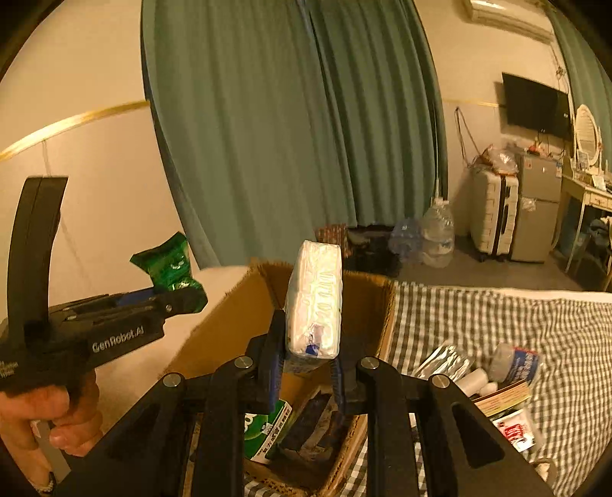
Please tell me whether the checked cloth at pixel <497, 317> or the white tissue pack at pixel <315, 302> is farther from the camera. Comparing the checked cloth at pixel <497, 317> with the white tissue pack at pixel <315, 302>, the object at greater depth is the checked cloth.
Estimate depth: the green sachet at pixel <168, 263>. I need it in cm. The z-distance from the camera to the green sachet at pixel <168, 263> is 17.5 cm.
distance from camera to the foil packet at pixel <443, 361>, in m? The camera sees the foil packet at pixel <443, 361> at a depth of 0.286 m.
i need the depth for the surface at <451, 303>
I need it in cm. The distance between the lens and the surface at <451, 303> is 35.8 cm.
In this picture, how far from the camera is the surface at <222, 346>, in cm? The range from the camera to the surface at <222, 346> is 30.8 cm.
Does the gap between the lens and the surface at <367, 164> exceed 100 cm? yes
